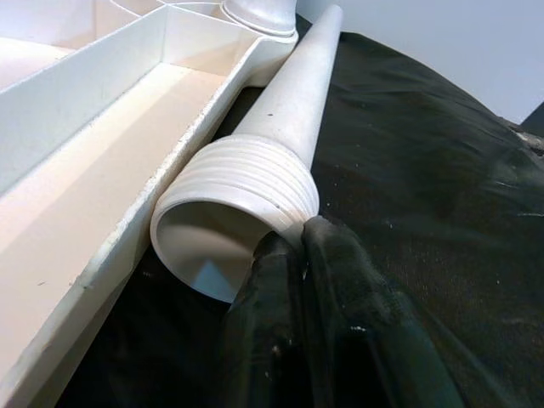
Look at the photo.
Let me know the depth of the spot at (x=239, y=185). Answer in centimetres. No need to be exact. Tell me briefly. Maybe 9 cm.
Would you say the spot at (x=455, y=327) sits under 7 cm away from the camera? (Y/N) N
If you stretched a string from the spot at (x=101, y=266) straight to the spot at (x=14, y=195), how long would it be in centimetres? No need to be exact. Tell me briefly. About 9 cm, straight-line.
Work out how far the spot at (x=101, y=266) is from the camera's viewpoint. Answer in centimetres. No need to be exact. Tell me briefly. About 8 cm.
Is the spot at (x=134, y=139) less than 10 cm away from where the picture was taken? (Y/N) N
